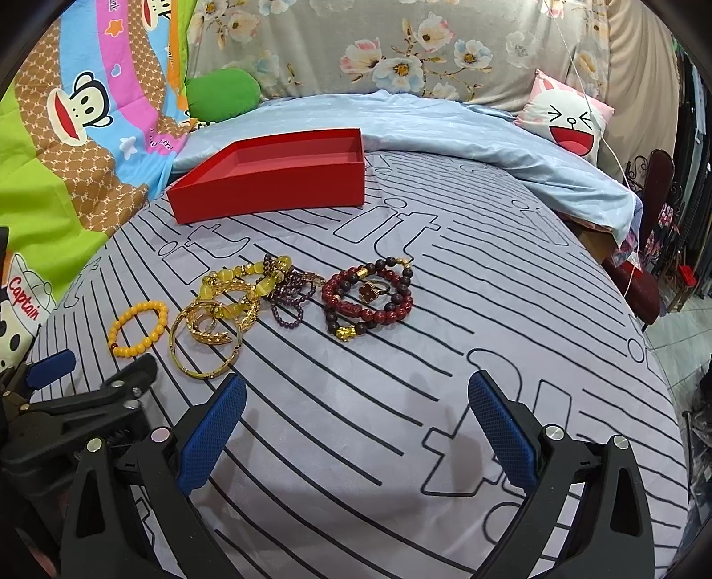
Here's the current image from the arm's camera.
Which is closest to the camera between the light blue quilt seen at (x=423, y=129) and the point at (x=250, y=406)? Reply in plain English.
I'd say the point at (x=250, y=406).

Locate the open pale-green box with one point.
The camera can't see the open pale-green box from here.

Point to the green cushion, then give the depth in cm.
(x=223, y=94), 77 centimeters

